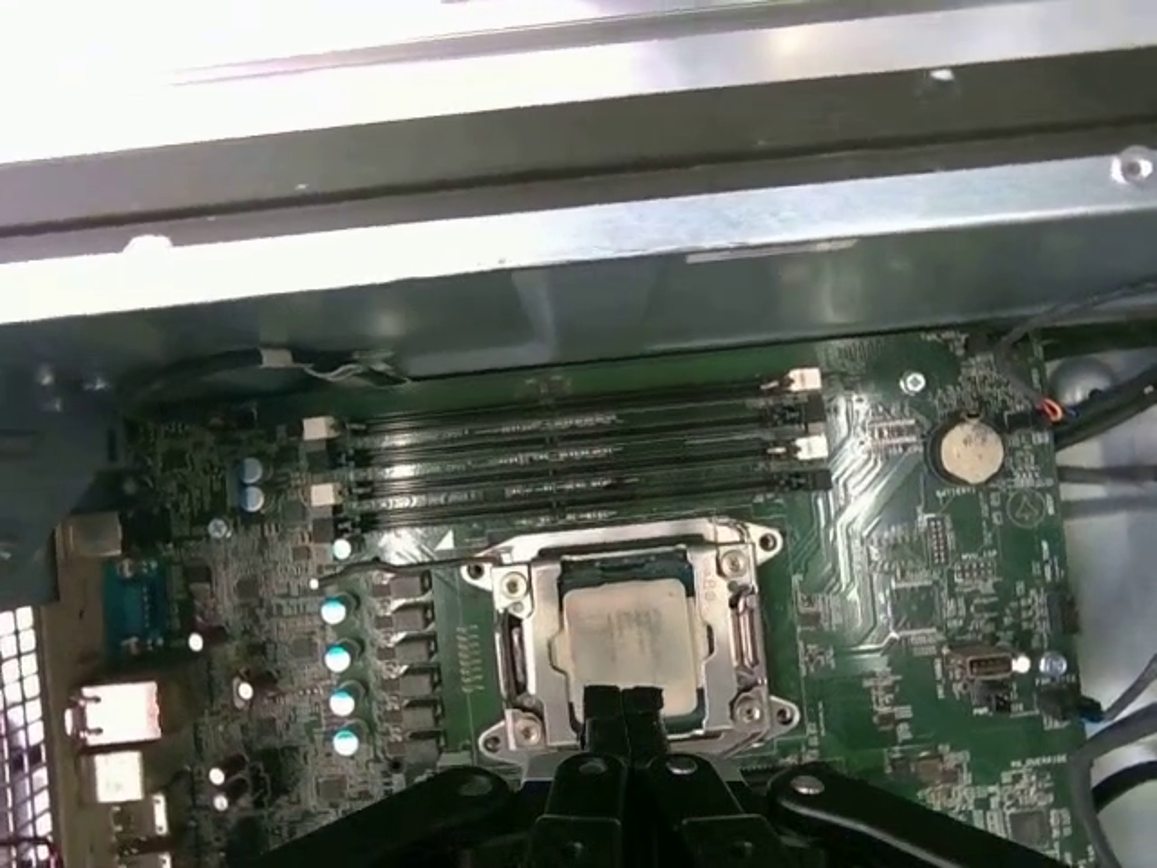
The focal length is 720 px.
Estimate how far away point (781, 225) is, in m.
0.083
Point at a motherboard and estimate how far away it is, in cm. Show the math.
Position in the image: (371, 588)
Edges: (107, 654), (1071, 595)
Size in the image = √((1071 − 107)² + (654 − 595)²) = 966 px
Real size ≈ 30.3 cm
Depth = focal length × real size ÷ size in the image = 720 × 30.3 ÷ 966 = 22.6 cm
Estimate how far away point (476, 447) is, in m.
0.231
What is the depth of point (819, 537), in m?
0.230
